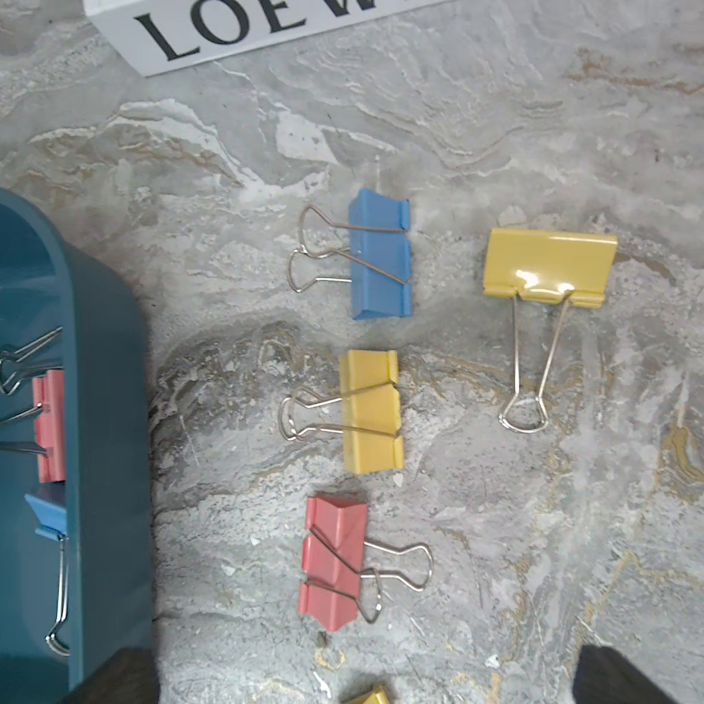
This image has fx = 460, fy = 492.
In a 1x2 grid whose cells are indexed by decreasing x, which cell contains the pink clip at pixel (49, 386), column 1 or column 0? Column 1
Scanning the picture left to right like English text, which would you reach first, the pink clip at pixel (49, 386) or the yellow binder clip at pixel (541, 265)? The pink clip
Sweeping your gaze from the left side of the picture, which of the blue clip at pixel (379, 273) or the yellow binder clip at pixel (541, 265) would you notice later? The yellow binder clip
